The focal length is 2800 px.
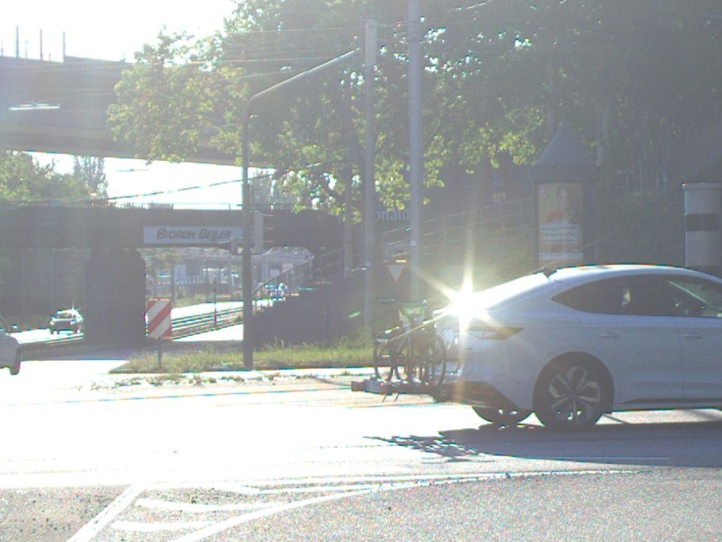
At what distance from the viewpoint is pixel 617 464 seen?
74.4 ft

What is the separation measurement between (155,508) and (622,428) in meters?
9.71

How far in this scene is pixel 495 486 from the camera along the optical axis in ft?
66.8

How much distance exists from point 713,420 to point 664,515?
1072 cm

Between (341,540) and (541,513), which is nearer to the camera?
(341,540)

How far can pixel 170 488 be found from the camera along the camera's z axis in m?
20.1

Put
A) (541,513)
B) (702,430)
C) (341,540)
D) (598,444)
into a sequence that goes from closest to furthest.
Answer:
(341,540) < (541,513) < (598,444) < (702,430)

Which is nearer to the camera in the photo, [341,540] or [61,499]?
[341,540]

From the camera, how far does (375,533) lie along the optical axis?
662 inches

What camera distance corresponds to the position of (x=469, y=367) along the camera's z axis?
26.6 meters

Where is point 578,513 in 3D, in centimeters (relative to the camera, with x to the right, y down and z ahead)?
(142, 158, 1828)

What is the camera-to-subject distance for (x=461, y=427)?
2785 centimetres

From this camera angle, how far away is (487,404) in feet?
87.3

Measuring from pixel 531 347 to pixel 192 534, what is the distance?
1032 cm

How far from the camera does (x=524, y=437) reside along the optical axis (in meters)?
25.9

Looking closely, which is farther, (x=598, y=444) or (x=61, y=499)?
(x=598, y=444)

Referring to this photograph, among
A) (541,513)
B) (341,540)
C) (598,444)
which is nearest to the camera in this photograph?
(341,540)

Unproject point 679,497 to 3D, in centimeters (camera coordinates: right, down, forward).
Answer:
(221, 156, 1934)

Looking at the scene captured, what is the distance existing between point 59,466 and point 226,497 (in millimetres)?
3720

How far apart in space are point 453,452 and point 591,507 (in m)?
5.58

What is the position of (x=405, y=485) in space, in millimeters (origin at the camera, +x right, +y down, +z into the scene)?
(331, 1565, 20516)

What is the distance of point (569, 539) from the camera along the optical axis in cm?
1649

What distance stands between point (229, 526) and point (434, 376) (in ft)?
31.8
